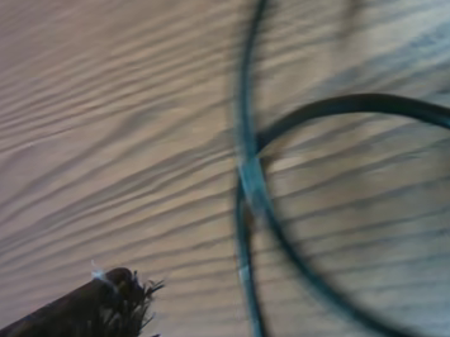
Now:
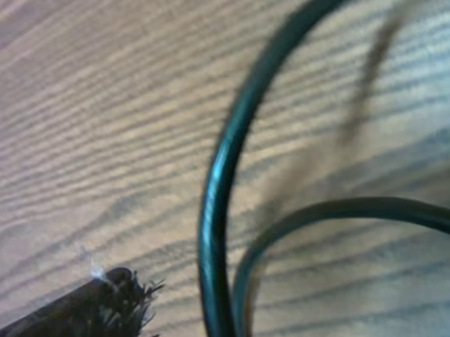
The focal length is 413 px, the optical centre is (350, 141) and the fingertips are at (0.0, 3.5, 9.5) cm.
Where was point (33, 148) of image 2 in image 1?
[44, 72]
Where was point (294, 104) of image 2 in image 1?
[296, 17]
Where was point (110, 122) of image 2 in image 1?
[123, 42]
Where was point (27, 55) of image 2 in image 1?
out of view
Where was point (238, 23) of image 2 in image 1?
out of view
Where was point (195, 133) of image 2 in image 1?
[206, 49]
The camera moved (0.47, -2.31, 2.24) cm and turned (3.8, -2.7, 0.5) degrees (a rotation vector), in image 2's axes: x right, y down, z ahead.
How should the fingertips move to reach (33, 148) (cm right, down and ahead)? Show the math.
In image 1: (44, 72)
Lens distortion: small
Corrected for the turn = (44, 72) rotated by (-3.8, 2.7, -0.5) degrees = (75, 104)
Disparity in y = 104 − 148 = -44 px
Pixels from centre = 104 − 141 = -37 px
Depth = (focal length × move down − pixels from centre × move ahead) / disparity = (413 × (-2.31) − (-37) × 2.24) / (-44) = (-954.03 − (-82.88)) / (-44) = -871.15 / (-44) = 19.8 cm
Right of the camera ≈ -15.4 cm
Down from the camera ≈ 0.4 cm
Offset = (right, down, depth) − fingertips = (-15.4, 0.4, 19.8) − (0.0, 3.5, 9.5) = (-15.4, -3.1, 10.3) cm
Is that point where the fingertips would close? no
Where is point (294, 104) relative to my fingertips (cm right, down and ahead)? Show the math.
In image 1: (296, 17)
Lens distortion: small
Corrected for the turn = (296, 17) rotated by (-3.8, 2.7, -0.5) degrees = (316, 47)
Disparity in y = 47 − 104 = -57 px
Pixels from centre = 47 − 141 = -94 px
Depth = (focal length × move down − pixels from centre × move ahead) / disparity = (413 × (-2.31) − (-94) × 2.24) / (-57) = (-954.03 − (-210.56)) / (-57) = -743.47 / (-57) = 13.0 cm
Right of the camera = (x − centre x) × depth / focal length = (294 − 350) × 13.0 / 413 = -1.8 cm
Down from the camera = (y − centre y) × depth / focal length = (104 − 141) × 13.0 / 413 = -1.2 cm
Offset = (right, down, depth) − fingertips = (-1.8, -1.2, 13.0) − (0.0, 3.5, 9.5) = (-1.8, -4.7, 3.5) cm
Is that point where the fingertips would close? no
